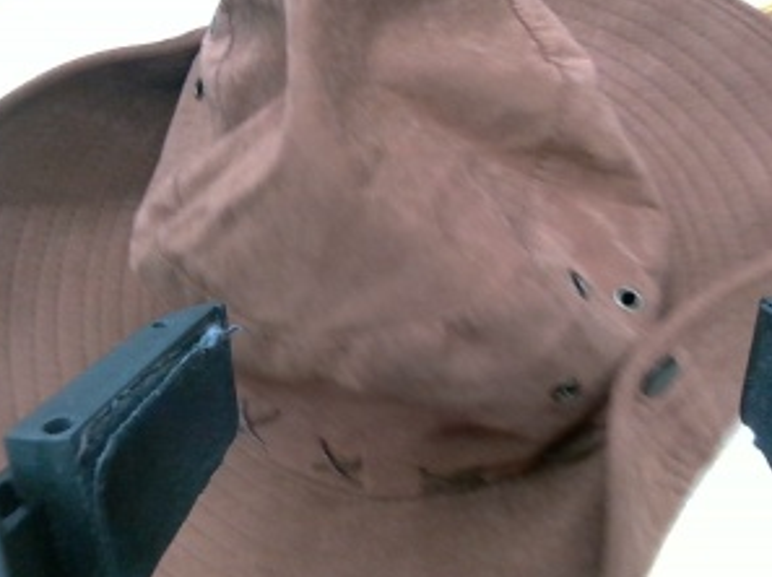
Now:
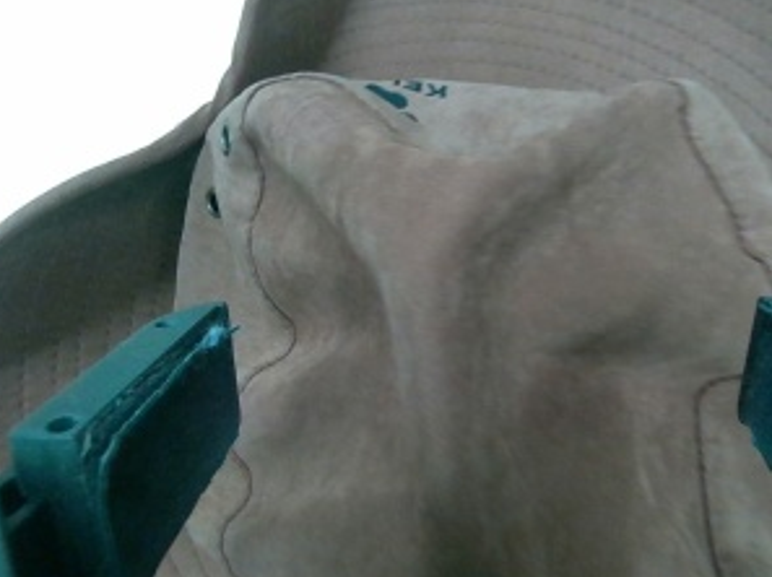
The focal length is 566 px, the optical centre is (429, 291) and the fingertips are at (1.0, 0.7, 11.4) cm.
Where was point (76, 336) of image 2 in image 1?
[73, 204]
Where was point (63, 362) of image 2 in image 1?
[59, 223]
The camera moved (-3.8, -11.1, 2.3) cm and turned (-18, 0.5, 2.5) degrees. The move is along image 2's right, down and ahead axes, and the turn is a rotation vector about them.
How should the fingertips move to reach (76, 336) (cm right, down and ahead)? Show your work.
Same point in image 1: (73, 204)
Lens distortion: small
Corrected for the turn = (73, 204) rotated by (18, -0.5, -2.5) degrees = (21, 23)
Parallax in y = 23 − 336 = -313 px
Pixels from centre = 23 − 291 = -268 px
Depth = (focal length × move down − pixels from centre × move ahead) ÷ parallax = (566 × (-11.1) − (-268) × 2.3) ÷ (-313) = (-6282.6 − (-616.4)) ÷ (-313) = -5666.2 ÷ (-313) = 18.1 cm
Right of the camera = (x − centre x) × depth ÷ focal length = (76 − 429) × 18.1 ÷ 566 = -11.3 cm
Down from the camera = (y − centre y) × depth ÷ focal length = (336 − 291) × 18.1 ÷ 566 = 1.4 cm
Offset = (right, down, depth) − fingertips = (-11.3, 1.4, 18.1) − (1.0, 0.7, 11.4) = (-12.3, 0.7, 6.7) cm
Between the fingers? no
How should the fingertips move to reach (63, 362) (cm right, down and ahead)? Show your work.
Same point in image 1: (59, 223)
Lens distortion: small
Corrected for the turn = (59, 223) rotated by (18, -0.5, -2.5) degrees = (11, 47)
Parallax in y = 47 − 362 = -315 px
Pixels from centre = 47 − 291 = -244 px
Depth = (focal length × move down − pixels from centre × move ahead) ÷ parallax = (566 × (-11.1) − (-244) × 2.3) ÷ (-315) = (-6282.6 − (-561.2)) ÷ (-315) = -5721.4 ÷ (-315) = 18.2 cm
Right of the camera = (x − centre x) × depth ÷ focal length = (63 − 429) × 18.2 ÷ 566 = -11.8 cm
Down from the camera = (y − centre y) × depth ÷ focal length = (362 − 291) × 18.2 ÷ 566 = 2.3 cm
Offset = (right, down, depth) − fingertips = (-11.8, 2.3, 18.2) − (1.0, 0.7, 11.4) = (-12.8, 1.6, 6.8) cm
Between the fingers? no
